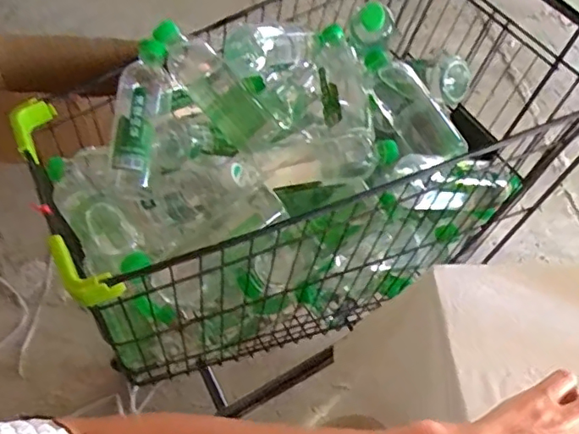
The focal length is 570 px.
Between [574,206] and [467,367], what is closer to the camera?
[467,367]

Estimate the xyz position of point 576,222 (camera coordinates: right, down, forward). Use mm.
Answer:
(849, 17, 1654)

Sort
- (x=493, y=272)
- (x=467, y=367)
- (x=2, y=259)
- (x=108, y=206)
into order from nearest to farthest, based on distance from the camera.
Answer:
(x=467, y=367) < (x=493, y=272) < (x=108, y=206) < (x=2, y=259)

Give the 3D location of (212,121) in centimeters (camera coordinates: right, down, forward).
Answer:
(-10.6, -13.2, 78.7)

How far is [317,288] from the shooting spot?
726 mm

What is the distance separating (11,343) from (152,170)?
824mm

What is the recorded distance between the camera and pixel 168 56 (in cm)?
72.1

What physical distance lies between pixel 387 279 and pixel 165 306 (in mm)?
319

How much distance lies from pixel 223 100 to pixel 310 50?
149 millimetres

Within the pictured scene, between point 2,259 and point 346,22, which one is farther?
point 2,259

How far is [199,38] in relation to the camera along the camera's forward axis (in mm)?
759

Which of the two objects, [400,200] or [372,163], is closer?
[400,200]

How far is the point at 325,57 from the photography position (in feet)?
2.819

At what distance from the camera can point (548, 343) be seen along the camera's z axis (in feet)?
1.763

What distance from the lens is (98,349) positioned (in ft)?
4.352

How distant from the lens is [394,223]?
0.674 metres

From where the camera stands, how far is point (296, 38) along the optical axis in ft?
2.567

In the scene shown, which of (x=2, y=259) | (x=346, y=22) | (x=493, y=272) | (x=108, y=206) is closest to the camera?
(x=493, y=272)

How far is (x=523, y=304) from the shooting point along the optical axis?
553 mm

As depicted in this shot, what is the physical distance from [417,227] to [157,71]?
37.7 cm

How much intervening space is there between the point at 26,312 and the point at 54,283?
107mm

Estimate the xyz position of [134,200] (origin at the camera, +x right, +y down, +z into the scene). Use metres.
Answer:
(-0.197, -0.021, 0.723)

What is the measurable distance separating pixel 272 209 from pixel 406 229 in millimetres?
166
